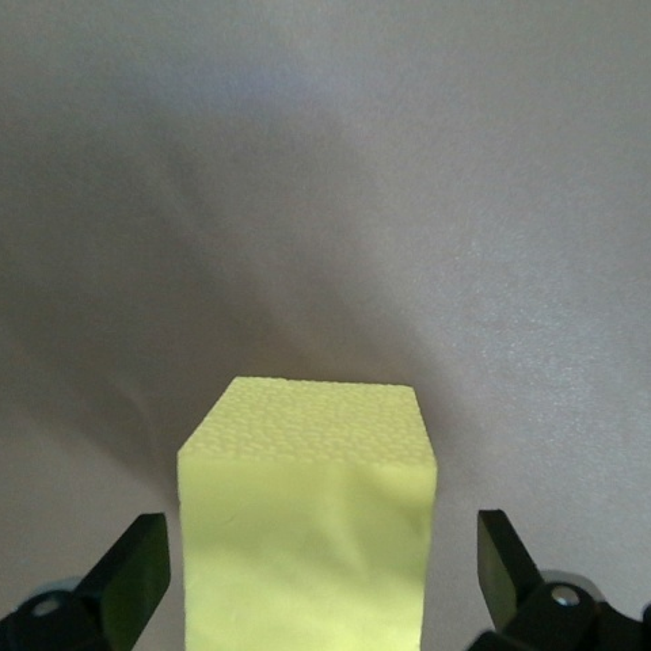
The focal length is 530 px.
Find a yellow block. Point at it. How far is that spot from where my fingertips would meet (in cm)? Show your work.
Where the fingertips would meet: pixel (324, 518), depth: about 16.4 cm
Yellow block: pixel (308, 478), depth: about 11.9 cm
Forward = object depth - fingertip depth = 11.9 - 16.4 = -4.5 cm
Right of the fingertips: about -0.1 cm
Down from the fingertips: about -2.6 cm
Total distance = sqrt(forward^2 + right^2 + down^2) = sqrt((-4.5)^2 + (-0.1)^2 + (-2.6)^2) = 5.2 cm
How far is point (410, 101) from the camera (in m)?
0.160
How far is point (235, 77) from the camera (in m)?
0.158
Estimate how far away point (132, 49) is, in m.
0.156
